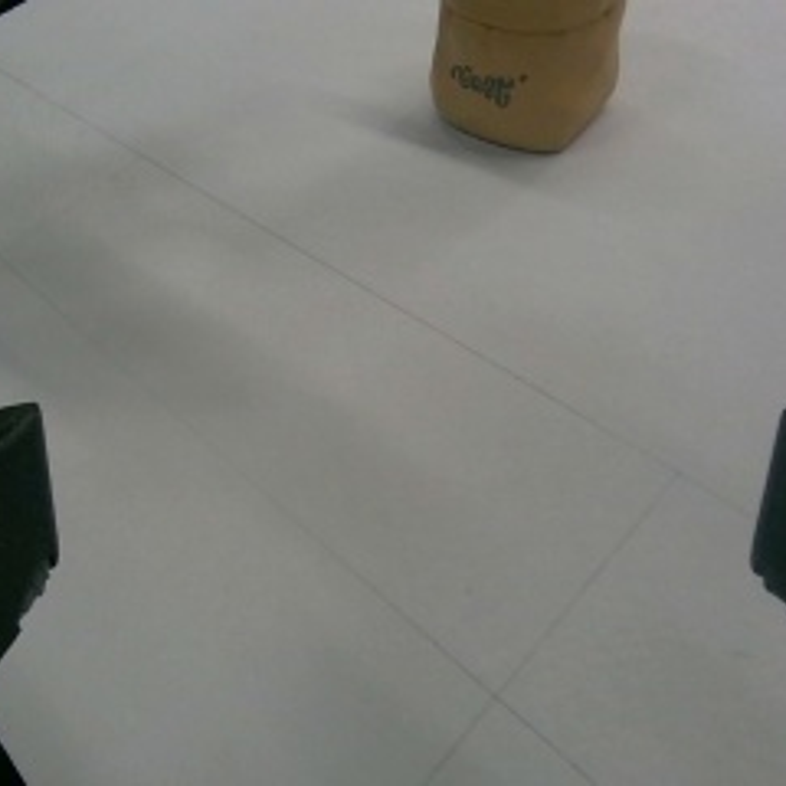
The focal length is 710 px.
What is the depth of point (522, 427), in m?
0.24
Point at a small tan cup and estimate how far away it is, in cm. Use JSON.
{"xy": [522, 73], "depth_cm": 29.6}
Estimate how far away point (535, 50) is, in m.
0.29
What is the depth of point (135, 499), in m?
0.26
